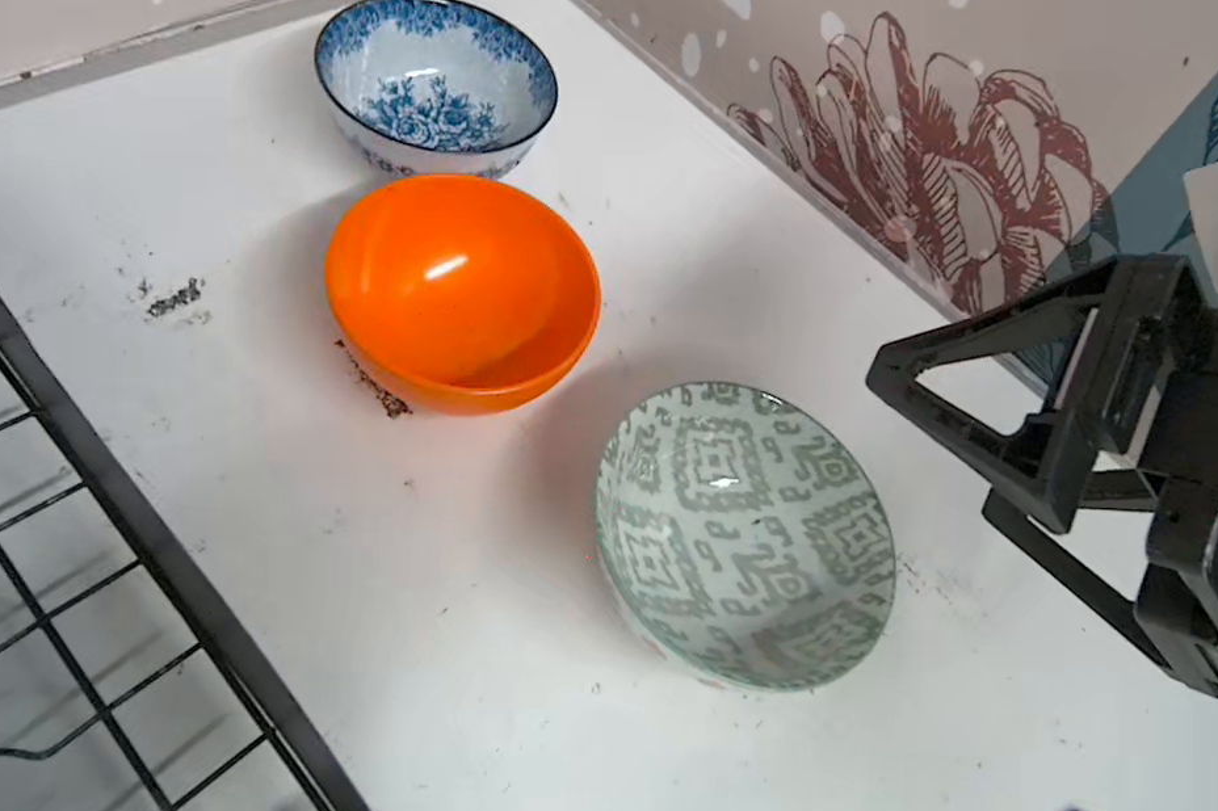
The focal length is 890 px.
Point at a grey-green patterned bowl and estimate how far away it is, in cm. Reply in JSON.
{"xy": [738, 512], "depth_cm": 38.3}
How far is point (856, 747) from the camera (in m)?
0.349
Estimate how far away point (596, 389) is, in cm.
42.2
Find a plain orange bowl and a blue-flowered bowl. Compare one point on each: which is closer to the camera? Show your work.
Plain orange bowl: pixel (466, 288), depth ≈ 40.4 cm
Blue-flowered bowl: pixel (440, 85), depth ≈ 49.2 cm
Depths: 40.4 < 49.2
Answer: plain orange bowl
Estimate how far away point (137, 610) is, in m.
0.312
